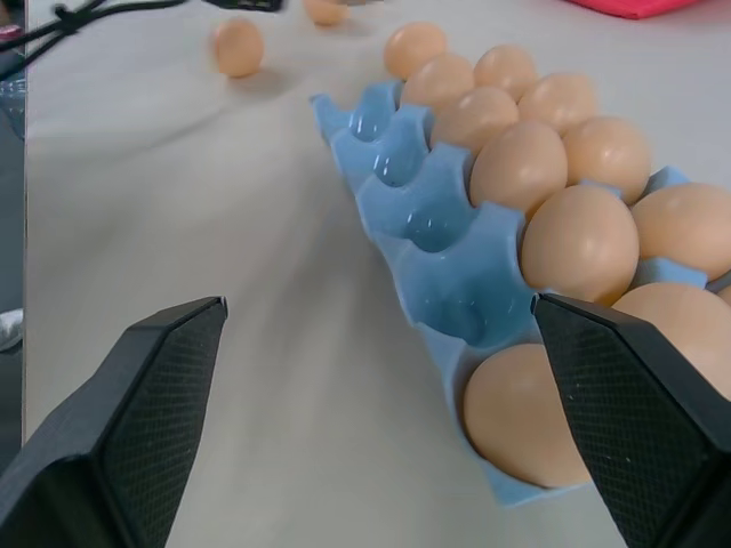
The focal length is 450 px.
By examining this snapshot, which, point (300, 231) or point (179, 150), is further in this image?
point (179, 150)

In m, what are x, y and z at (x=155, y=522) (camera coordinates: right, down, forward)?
(-0.030, 0.037, 0.066)

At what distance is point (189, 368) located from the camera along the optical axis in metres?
0.080

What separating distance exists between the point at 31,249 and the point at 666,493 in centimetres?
26.7

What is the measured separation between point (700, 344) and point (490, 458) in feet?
0.210

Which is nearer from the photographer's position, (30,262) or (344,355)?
(344,355)

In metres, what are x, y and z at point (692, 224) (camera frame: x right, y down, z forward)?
(0.112, -0.016, 0.149)

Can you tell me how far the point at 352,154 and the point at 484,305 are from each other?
94 millimetres

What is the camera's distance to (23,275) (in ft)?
0.703

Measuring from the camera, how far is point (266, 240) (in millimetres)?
215

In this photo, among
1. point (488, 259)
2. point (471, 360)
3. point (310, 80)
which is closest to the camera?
point (471, 360)

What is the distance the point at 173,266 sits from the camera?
8.17 inches

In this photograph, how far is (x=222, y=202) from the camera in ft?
0.779

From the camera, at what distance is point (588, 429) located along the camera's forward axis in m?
0.081

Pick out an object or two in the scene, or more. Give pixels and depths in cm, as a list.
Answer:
- egg carton (452, 281): 16.9 cm

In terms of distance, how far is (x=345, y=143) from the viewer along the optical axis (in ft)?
0.692

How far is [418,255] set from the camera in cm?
16.3

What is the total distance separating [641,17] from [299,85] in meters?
0.310
